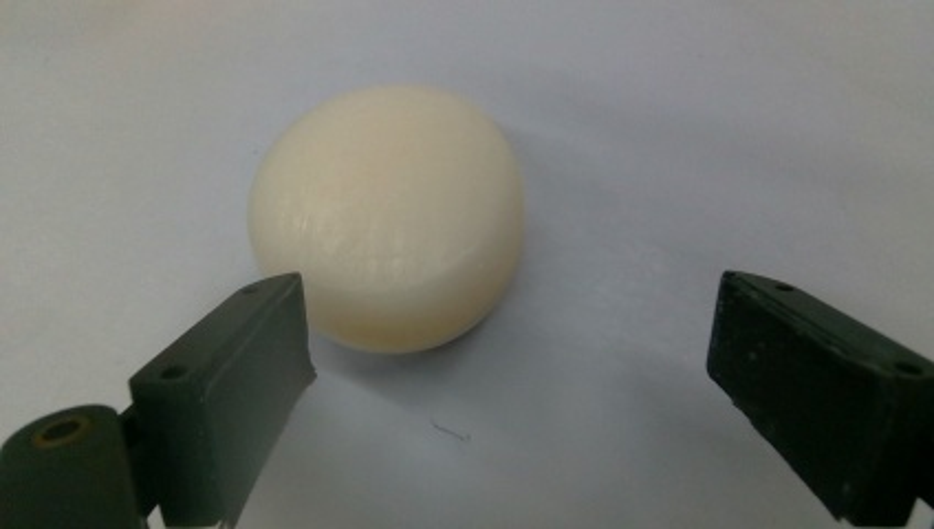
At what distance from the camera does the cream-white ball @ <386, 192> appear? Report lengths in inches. Roughly 4.3in from the viewpoint.
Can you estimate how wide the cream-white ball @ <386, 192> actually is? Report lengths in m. Best guess: 0.064m.
